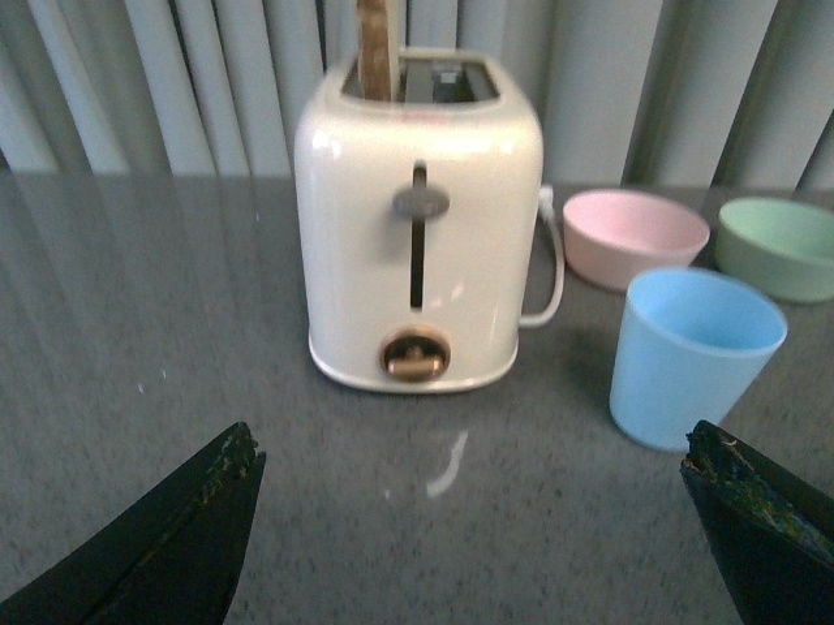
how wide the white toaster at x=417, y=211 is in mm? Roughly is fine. 116 millimetres
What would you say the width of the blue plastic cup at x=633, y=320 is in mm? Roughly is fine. 69 millimetres
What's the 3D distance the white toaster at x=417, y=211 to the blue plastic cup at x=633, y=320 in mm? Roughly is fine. 127 millimetres
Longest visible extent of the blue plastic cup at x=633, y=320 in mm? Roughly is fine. 103 millimetres
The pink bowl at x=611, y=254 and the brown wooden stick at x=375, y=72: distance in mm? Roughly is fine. 222 millimetres
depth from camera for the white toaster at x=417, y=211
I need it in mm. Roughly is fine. 210 millimetres
